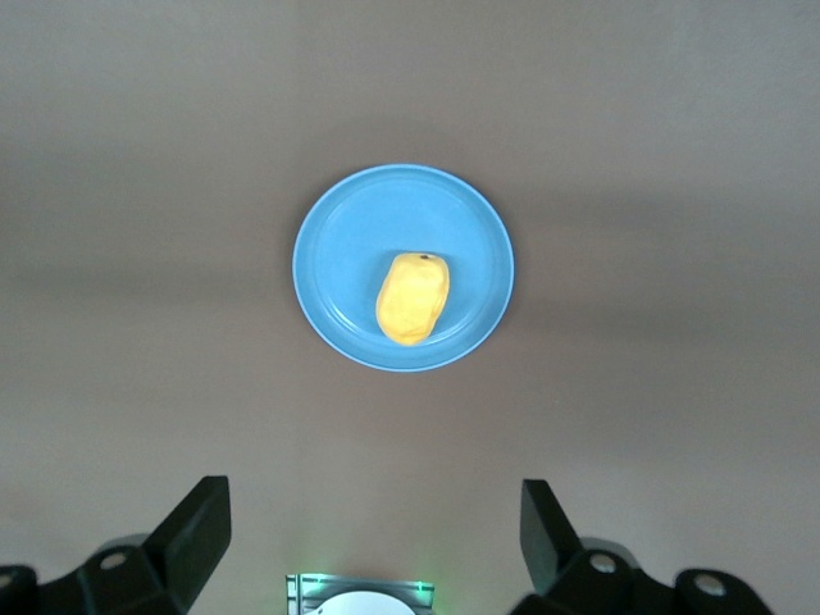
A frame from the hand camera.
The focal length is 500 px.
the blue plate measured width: 196 mm
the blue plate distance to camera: 436 mm
